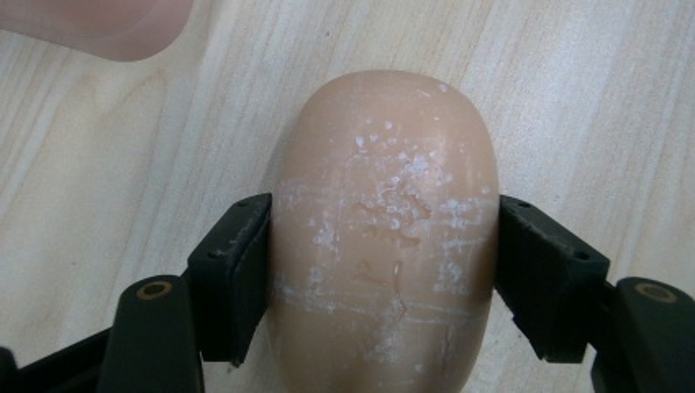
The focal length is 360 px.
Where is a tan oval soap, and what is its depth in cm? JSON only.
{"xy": [387, 198], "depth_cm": 7.2}
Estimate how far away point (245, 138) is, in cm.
10.9
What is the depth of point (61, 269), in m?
0.11
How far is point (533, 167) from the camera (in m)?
0.11
